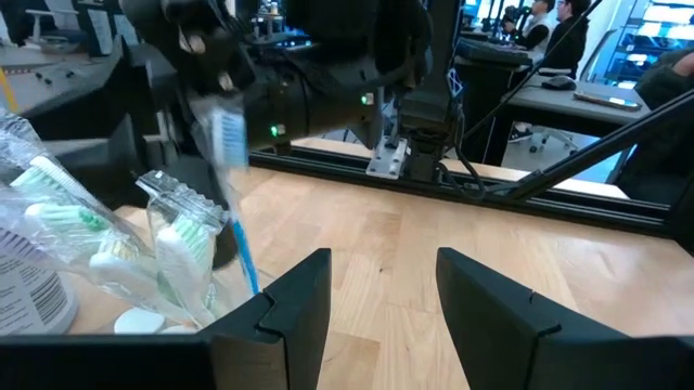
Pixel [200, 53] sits 15.6 cm from the camera.
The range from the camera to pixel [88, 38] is 399.1 cm.
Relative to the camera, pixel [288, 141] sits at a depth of 22.1 cm.
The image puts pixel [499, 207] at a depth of 50.8 cm.
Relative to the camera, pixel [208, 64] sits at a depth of 16.1 cm.
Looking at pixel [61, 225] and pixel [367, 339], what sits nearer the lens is pixel [61, 225].
